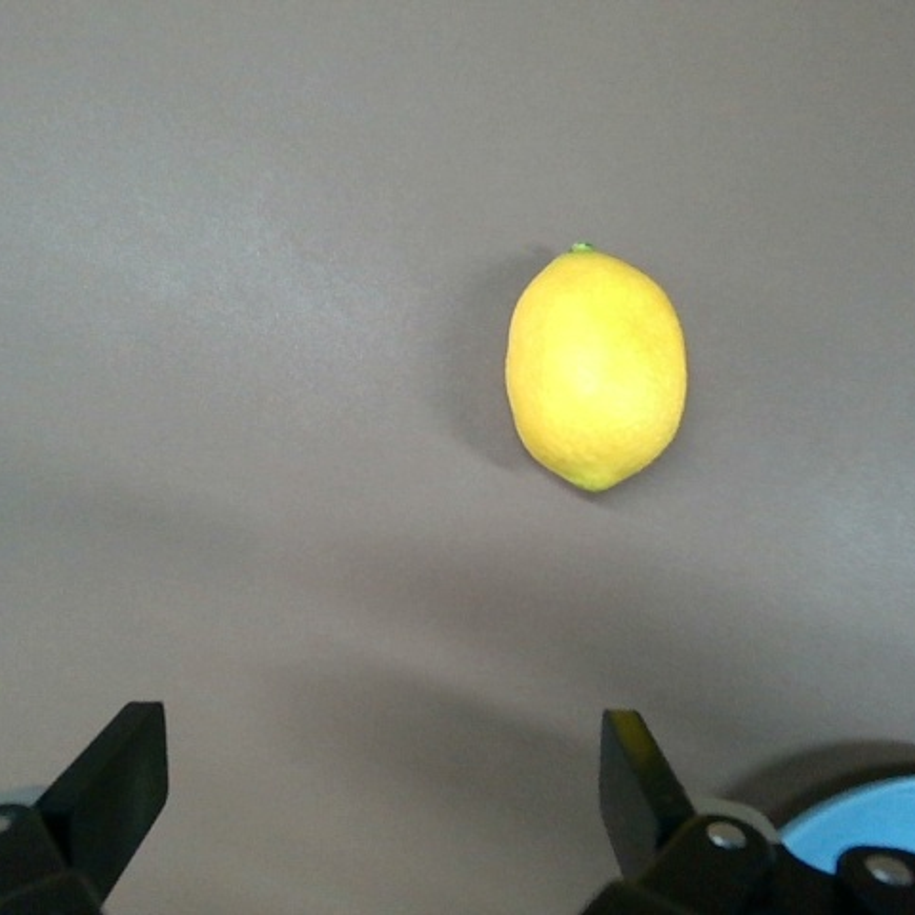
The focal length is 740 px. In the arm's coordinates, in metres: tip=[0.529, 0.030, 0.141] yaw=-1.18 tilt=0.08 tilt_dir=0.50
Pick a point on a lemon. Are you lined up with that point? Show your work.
Lemon: pixel (597, 363)
Spot straight below the gripper: (410, 614)
Gap right in the image ≈ 0.067 m
Gap up in the image ≈ 0.096 m
Image right, in the arm's axes = (cos(yaw), sin(yaw)) = (cos(-1.18), sin(-1.18)) = (0.381, -0.925)
Image up, in the arm's axes = (-sin(yaw), cos(yaw)) = (0.925, 0.381)
Move = gap right × image right + gap up × image up = 0.067 × (0.381, -0.925) + 0.096 × (0.925, 0.381) = (0.114, -0.025) m
Goal = tip + move = (0.529, 0.030) + (0.114, -0.025) = (0.643, 0.005) m
Distance to move = √(0.114² + (-0.025)²) = 0.117 m
Lined up (within 0.02 m)? 0.117 ≥ 0.02, so no
